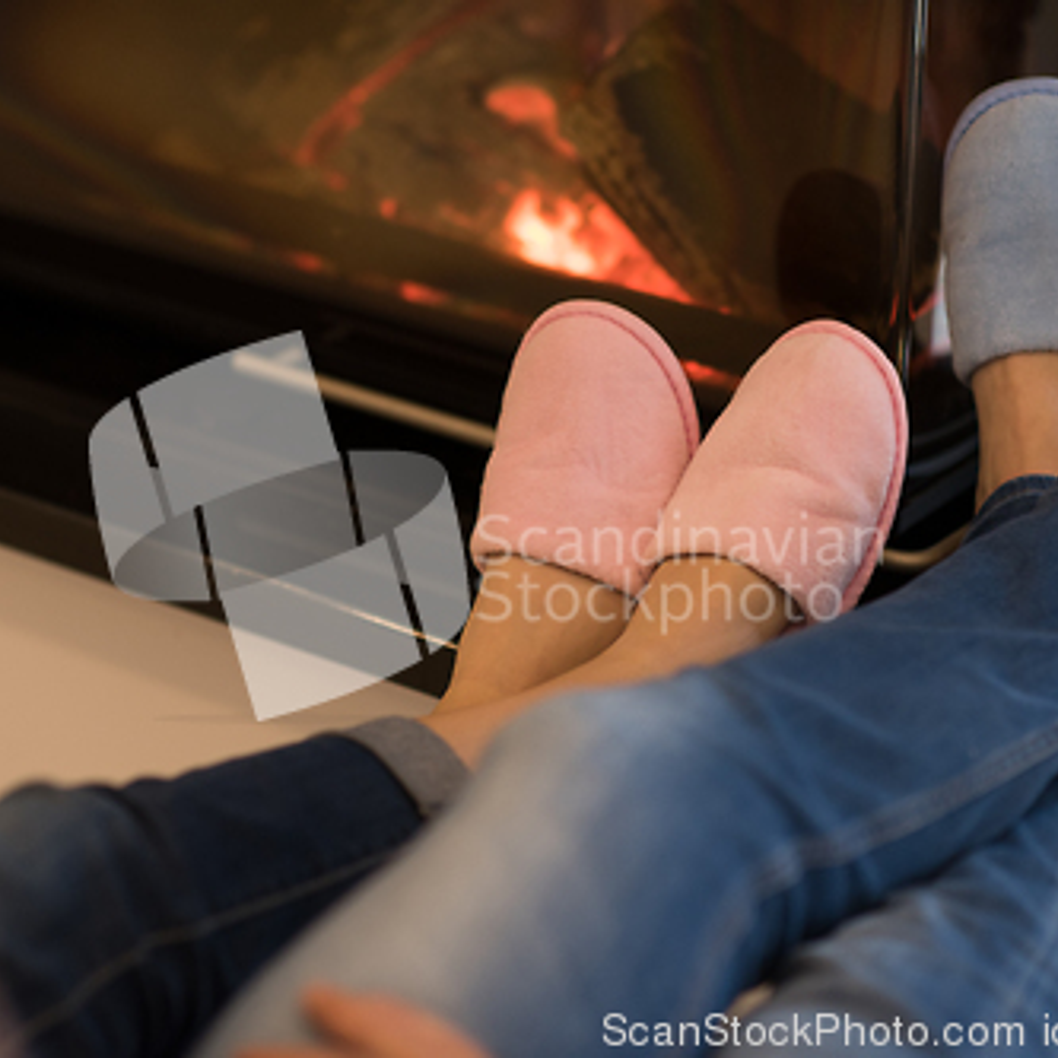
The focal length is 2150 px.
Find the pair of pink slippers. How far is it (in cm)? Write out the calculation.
Location: (687, 494)
Opposite edges: (497, 446), (900, 471)
Size in pixels = sqrt((900 - 497)^2 + (471 - 446)^2) = 404 px
Real size: about 19.0 cm
Depth = focal length * real size / size in pixels = 2150 * 19.0 / 404 = 101.1 cm
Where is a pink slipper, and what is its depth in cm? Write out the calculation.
Location: (799, 471)
Opposite edges: (760, 573), (856, 332)
Size in pixels = sqrt((856 - 760)^2 + (573 - 332)^2) = 259 px
Real size: about 12.0 cm
Depth = focal length * real size / size in pixels = 2150 * 12.0 / 259 = 99.6 cm
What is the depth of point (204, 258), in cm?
125.0
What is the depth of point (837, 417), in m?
0.999
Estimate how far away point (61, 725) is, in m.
1.122
